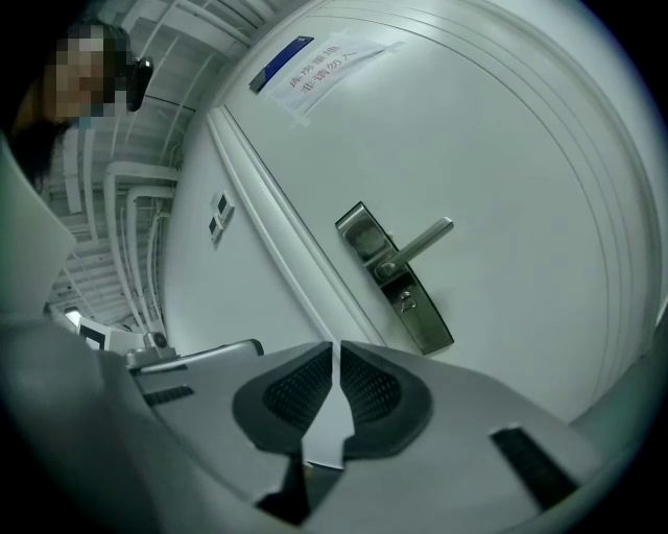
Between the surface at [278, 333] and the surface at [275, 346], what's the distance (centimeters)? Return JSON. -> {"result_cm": 7.0}
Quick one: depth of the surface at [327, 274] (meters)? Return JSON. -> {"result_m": 0.342}
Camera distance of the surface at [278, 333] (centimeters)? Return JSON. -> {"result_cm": 45.2}
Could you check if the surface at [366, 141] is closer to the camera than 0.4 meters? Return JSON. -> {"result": true}
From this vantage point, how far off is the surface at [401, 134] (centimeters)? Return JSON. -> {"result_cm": 23.0}
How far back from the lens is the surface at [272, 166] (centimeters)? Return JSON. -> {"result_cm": 36.2}
